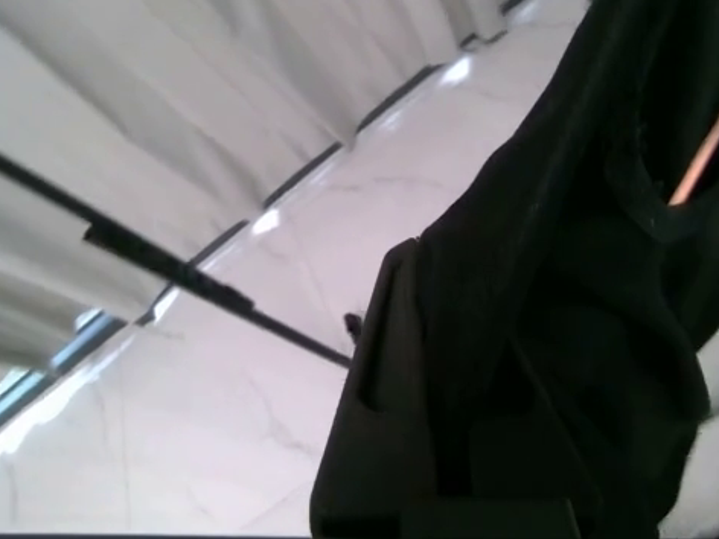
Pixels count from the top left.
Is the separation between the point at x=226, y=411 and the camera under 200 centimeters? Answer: Yes
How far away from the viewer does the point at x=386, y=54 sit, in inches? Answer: ~58.2 inches
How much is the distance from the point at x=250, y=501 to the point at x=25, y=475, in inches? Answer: ~40.7 inches
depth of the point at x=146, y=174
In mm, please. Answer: ~1437 millimeters
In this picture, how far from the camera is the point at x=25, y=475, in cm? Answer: ~171.8 centimeters
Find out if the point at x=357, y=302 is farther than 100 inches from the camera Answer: No
